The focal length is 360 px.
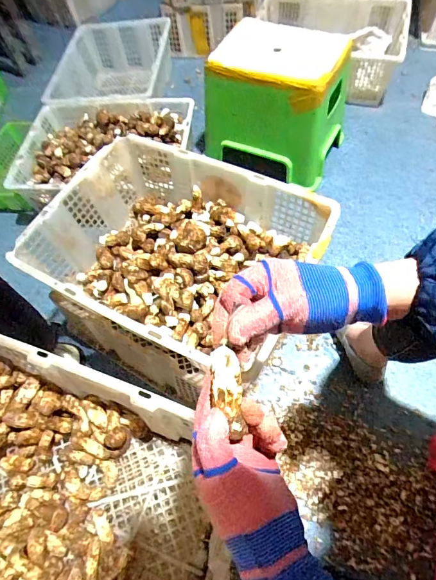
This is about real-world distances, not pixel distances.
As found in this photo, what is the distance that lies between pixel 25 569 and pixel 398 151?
129.5 centimetres

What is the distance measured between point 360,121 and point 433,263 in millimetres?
1124

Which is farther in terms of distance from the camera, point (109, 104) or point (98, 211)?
point (109, 104)

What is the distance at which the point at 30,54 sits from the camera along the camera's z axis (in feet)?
5.852

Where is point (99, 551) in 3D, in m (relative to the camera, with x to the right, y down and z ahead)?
(-0.162, 0.359, 0.497)

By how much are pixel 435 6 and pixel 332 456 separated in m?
1.512

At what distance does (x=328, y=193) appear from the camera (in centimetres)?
105.2

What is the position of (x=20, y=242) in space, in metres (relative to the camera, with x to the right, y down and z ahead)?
(-0.351, -0.084, 0.648)

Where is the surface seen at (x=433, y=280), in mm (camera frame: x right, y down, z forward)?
(172, -8, 292)

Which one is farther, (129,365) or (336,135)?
(336,135)

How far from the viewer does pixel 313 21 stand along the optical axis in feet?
5.118

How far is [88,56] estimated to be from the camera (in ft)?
5.382

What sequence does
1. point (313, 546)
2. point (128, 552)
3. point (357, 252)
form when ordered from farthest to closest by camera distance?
point (357, 252)
point (313, 546)
point (128, 552)

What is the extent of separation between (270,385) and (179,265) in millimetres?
345

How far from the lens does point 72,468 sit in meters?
0.557

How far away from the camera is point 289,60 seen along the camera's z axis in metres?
1.173

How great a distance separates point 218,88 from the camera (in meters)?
1.040

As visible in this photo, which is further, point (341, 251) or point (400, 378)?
point (341, 251)

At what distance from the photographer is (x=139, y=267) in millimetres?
700

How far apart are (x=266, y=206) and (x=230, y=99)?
51.6 centimetres

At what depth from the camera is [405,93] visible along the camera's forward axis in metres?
1.274

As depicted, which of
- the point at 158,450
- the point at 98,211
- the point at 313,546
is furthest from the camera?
the point at 98,211

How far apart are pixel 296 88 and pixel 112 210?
20.45 inches
